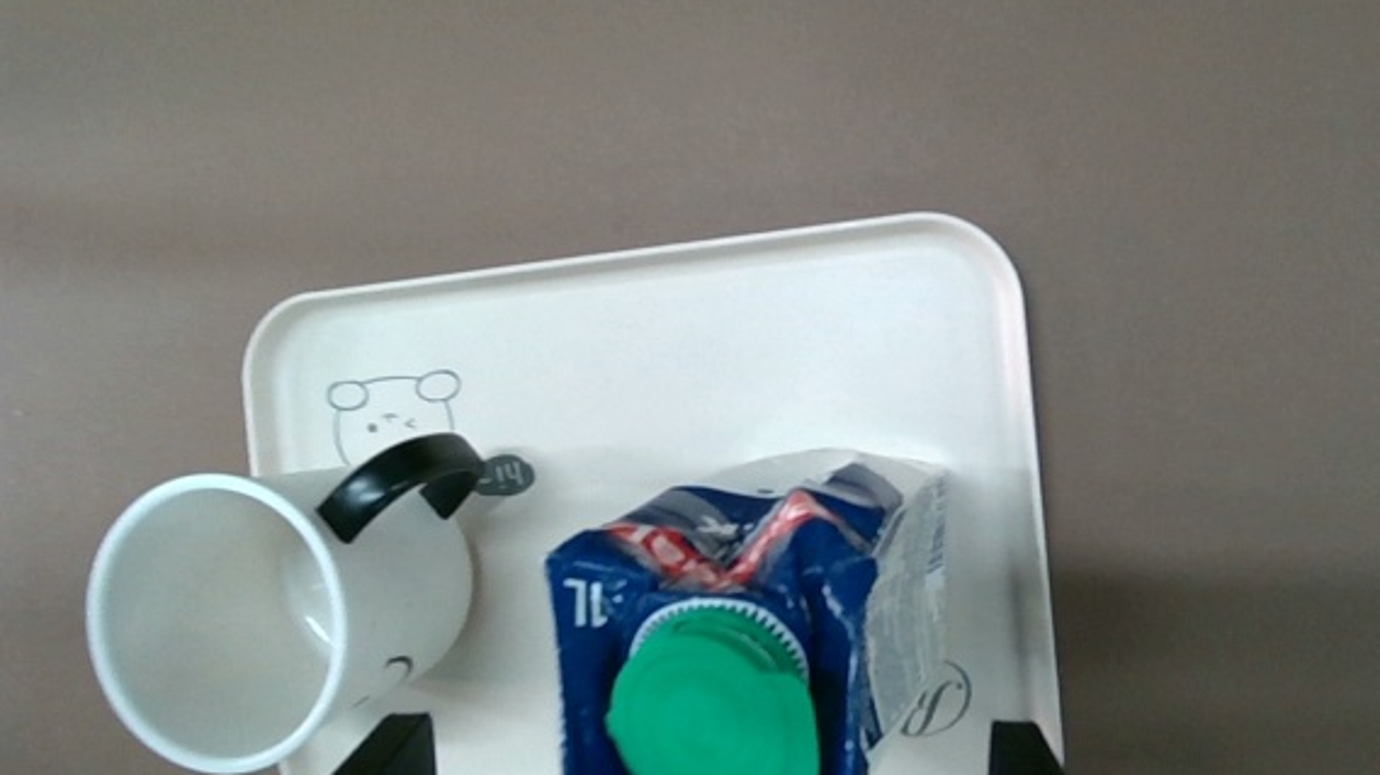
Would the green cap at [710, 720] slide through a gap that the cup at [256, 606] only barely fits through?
yes
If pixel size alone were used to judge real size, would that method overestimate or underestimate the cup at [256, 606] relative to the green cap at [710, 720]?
underestimate
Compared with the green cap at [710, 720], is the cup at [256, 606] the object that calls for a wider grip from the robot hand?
yes
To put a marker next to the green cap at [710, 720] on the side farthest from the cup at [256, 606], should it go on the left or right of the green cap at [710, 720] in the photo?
right
